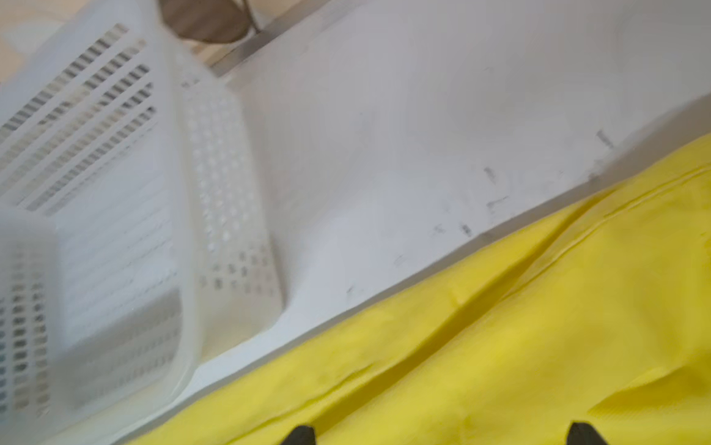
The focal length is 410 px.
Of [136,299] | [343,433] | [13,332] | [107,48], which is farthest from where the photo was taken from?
[13,332]

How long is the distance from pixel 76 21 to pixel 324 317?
0.261 m

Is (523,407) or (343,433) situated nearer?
(523,407)

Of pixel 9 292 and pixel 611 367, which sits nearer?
pixel 611 367

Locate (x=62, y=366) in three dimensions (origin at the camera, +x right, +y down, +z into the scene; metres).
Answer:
(-0.267, 0.127, 0.456)

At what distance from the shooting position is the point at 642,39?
20.8cm

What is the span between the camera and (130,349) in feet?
1.333

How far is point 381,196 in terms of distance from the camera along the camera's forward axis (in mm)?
292

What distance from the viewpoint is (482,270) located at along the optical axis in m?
0.235

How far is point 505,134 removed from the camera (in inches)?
9.72

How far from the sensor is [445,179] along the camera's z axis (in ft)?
0.873

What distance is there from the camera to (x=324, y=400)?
0.960 ft

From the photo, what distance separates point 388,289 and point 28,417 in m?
0.373

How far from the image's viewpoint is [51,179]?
0.453m

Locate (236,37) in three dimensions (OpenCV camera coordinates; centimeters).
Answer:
(-10.3, -16.0, 40.4)

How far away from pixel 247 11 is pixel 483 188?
0.266 meters

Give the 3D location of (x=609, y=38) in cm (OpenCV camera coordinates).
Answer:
(15.2, -10.3, 21.9)

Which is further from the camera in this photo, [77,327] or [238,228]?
[77,327]

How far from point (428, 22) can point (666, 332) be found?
0.788 feet

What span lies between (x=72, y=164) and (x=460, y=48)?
37.2cm

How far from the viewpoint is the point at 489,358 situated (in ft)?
0.729

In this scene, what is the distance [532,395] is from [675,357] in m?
0.074

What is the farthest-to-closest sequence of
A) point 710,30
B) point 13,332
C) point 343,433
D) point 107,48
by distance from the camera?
point 13,332, point 107,48, point 343,433, point 710,30
